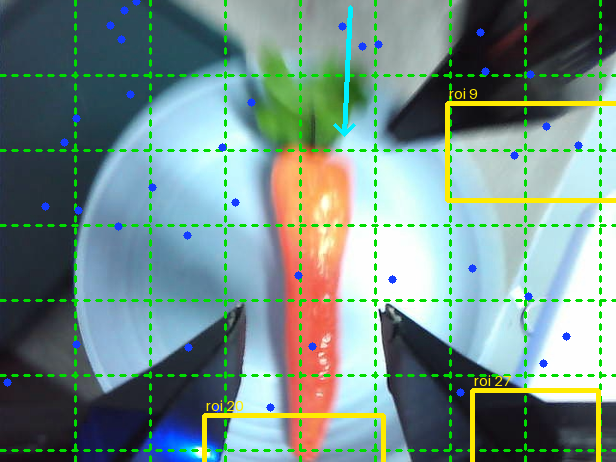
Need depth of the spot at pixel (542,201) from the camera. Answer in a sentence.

Its depth is about 13.7 in.

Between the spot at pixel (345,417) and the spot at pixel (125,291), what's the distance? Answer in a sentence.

My estimate is 5.7 in.

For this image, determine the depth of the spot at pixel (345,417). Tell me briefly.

Around 9.8 in.

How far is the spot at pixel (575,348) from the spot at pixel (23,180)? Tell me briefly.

About 15.3 in apart.

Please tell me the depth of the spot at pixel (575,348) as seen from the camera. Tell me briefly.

12.3 in, roughly.

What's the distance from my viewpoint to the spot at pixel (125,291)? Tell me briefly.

Close to 9.9 in.

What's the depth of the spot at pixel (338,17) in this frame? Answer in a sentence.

The spot at pixel (338,17) sits about 14.7 in away.

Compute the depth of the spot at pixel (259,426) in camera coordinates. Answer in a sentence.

It's 9.5 in away.

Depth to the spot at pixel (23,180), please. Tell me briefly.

Looks like 10.9 in.

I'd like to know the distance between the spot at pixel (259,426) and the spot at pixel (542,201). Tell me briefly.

roughly 10.7 in

